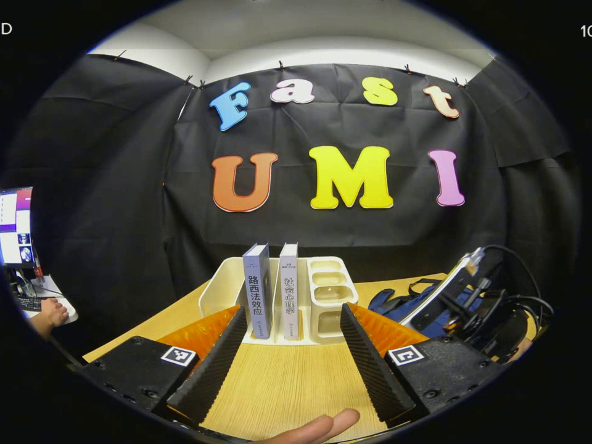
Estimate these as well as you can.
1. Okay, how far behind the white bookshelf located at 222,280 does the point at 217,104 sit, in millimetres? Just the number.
363
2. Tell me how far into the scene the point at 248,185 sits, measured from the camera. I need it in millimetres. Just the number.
827
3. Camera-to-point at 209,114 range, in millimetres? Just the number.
870
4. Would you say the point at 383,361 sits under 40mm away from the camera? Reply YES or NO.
NO
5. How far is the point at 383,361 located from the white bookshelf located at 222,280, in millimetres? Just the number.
514
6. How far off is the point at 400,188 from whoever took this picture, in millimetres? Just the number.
751
